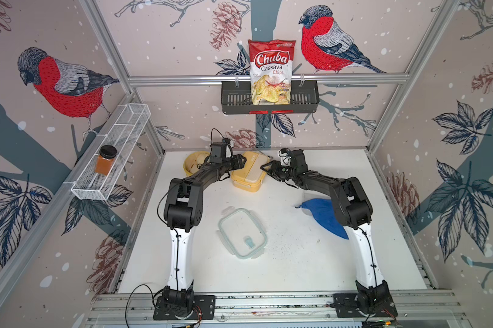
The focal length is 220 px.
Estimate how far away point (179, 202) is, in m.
0.651
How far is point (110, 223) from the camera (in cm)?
86.1
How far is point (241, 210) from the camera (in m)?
0.964
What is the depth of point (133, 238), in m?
0.964
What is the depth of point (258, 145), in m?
1.273
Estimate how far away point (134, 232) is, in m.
0.987
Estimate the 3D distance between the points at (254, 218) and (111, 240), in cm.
57.0
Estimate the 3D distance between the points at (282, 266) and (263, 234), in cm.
14.1
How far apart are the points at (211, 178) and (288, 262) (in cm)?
44.1
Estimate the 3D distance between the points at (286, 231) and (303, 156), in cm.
32.0
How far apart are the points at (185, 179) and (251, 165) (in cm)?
43.7
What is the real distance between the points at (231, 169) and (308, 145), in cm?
52.9
